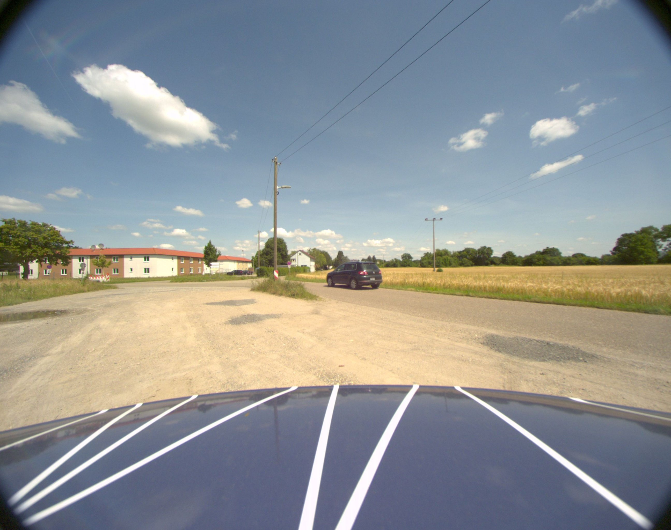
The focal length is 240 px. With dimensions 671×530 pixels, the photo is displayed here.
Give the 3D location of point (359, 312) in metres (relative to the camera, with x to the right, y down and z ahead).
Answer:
(0.78, 1.56, 8.18)

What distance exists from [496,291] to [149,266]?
222 feet

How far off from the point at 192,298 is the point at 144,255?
5550 cm

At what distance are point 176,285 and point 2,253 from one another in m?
31.6

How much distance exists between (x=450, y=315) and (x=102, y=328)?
410 inches

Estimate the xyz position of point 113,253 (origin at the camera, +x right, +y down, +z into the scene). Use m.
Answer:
(-52.15, -3.24, 55.08)

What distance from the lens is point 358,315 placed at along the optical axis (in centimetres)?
766

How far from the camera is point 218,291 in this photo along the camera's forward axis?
17.4 metres

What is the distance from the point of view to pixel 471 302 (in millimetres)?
9086

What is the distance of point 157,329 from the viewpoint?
6.60 meters

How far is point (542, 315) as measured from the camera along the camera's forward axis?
6728 mm

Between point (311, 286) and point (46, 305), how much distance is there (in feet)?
46.5

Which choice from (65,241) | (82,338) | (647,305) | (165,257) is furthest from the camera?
(165,257)

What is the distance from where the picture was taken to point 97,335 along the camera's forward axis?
624 cm

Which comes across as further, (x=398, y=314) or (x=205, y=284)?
(x=205, y=284)

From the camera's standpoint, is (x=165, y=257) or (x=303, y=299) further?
(x=165, y=257)

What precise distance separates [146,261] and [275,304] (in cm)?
6125

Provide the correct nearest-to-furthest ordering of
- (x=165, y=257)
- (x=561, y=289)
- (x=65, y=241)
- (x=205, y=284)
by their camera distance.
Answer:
(x=561, y=289) → (x=205, y=284) → (x=65, y=241) → (x=165, y=257)

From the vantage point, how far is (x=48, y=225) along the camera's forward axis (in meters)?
37.3

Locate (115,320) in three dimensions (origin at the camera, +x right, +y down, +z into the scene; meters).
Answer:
(-7.56, 1.81, 8.05)

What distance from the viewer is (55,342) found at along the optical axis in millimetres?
5734

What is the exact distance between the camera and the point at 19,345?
555 centimetres

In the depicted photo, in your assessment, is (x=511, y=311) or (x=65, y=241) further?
(x=65, y=241)
